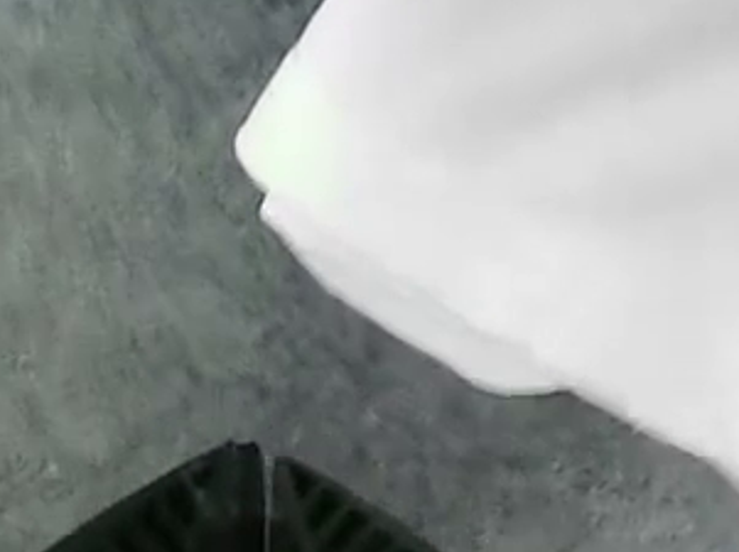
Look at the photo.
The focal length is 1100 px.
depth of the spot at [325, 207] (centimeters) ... 17.4
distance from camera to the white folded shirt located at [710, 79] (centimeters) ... 16.9
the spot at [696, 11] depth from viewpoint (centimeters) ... 16.6
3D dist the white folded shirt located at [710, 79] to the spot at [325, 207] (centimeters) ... 6.1
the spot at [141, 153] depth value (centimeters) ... 22.0
